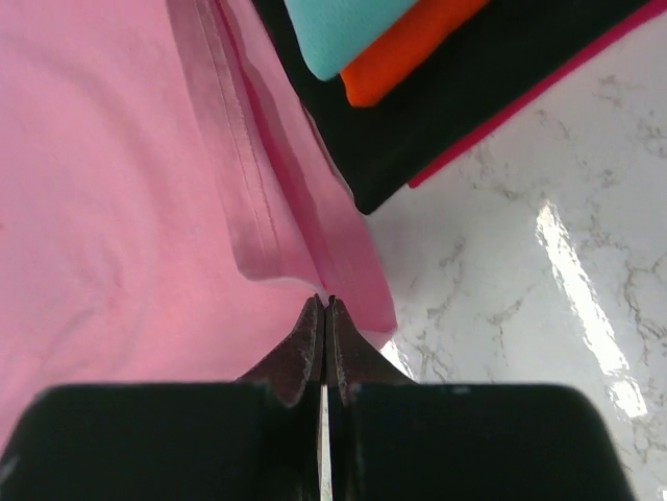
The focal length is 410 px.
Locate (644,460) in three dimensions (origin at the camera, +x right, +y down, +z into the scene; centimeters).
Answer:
(12.8, 8.5, 16.5)

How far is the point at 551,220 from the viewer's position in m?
0.161

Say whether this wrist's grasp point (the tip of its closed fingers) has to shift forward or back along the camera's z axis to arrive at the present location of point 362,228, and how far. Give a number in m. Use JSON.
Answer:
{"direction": "forward", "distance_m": 0.041}

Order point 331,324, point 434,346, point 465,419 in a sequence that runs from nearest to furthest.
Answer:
1. point 465,419
2. point 331,324
3. point 434,346

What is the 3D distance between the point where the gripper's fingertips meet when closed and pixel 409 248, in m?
0.056

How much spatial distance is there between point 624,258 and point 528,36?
9.3 centimetres

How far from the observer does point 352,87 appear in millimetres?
128

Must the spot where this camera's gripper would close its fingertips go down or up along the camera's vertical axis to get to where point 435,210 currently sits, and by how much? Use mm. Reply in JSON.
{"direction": "up", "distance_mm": 39}

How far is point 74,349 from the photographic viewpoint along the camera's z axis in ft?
0.948

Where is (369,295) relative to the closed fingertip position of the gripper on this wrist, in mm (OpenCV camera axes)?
(20, 0, 42)

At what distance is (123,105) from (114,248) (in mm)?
87

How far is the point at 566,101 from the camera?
152 millimetres

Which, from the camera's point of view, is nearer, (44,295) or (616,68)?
(616,68)

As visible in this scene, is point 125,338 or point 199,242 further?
point 125,338

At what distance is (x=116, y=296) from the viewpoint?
0.263 metres

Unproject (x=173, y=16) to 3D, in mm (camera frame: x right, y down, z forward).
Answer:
(-79, -118, 201)

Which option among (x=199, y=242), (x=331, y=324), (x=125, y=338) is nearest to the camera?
(x=331, y=324)

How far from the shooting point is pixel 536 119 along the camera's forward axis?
0.156m

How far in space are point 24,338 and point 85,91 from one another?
0.648 ft

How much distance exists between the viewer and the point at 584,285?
0.529ft

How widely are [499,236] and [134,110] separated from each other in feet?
0.673

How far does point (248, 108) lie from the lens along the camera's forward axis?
196 millimetres

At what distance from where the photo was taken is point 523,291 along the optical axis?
0.170 meters

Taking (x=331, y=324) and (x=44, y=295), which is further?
(x=44, y=295)

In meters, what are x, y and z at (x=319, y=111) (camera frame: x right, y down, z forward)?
(-0.004, -0.051, 0.148)

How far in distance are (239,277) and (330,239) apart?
0.062m
